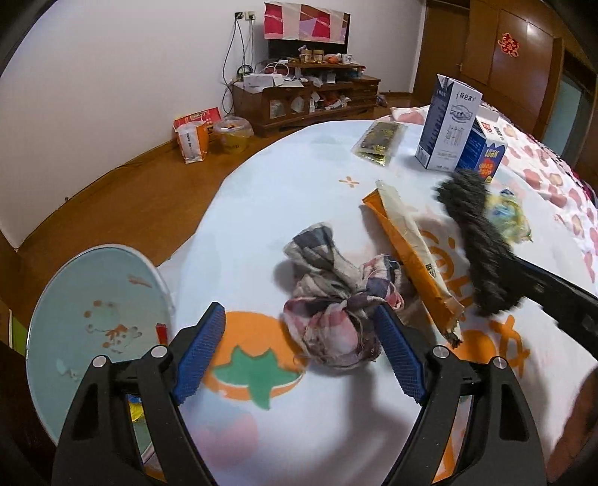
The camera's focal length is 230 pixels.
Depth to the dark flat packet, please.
0.267 m.
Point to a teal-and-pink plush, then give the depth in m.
I can't tell, because I don't see any teal-and-pink plush.
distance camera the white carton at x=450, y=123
0.211 m.
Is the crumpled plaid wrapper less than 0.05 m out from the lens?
No.
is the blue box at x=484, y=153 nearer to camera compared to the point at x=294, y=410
No.
